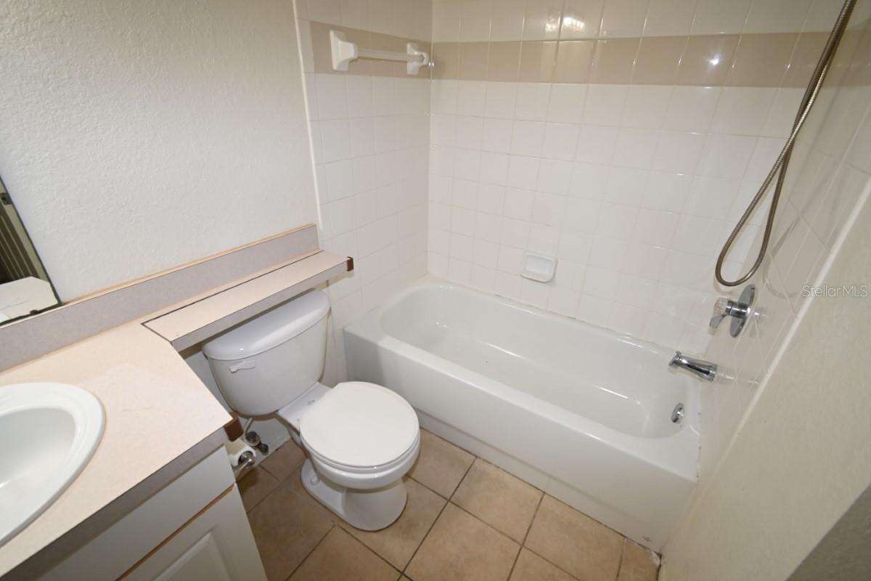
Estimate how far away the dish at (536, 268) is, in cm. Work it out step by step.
Opposite edges: (522, 265), (555, 272)
True span ≈ 18.0 cm
Apparent span = √((555 − 522)² + (272 − 265)²) = 34 px
Focal length ≈ 360 px
Distance from the camera = focal length × true span / apparent span = 360 × 18.0 / 34 = 190.6 cm
